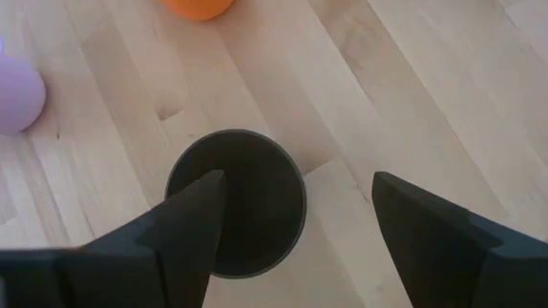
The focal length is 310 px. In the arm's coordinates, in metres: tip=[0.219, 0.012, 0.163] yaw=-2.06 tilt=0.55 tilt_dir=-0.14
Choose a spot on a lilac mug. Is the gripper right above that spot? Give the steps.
Lilac mug: pixel (7, 85)
Spot straight below the gripper: (327, 187)
Error right in the image ≈ -0.290 m
Error up in the image ≈ 0.091 m
Image right, in the arm's axes = (cos(yaw), sin(yaw)) = (cos(-2.06), sin(-2.06)) = (-0.470, -0.883)
Image up, in the arm's axes = (-sin(yaw), cos(yaw)) = (0.883, -0.470)
Move = error right * image right + error up * image up = -0.290 * (-0.470, -0.883) + 0.091 * (0.883, -0.470) = (0.217, 0.213) m
Target = tip + move = (0.219, 0.012) + (0.217, 0.213) = (0.436, 0.225) m
Distance to move = sqrt(0.217^2 + 0.213^2) = 0.304 m
Lined up (within 0.02 m)? 0.304 >= 0.02, so no
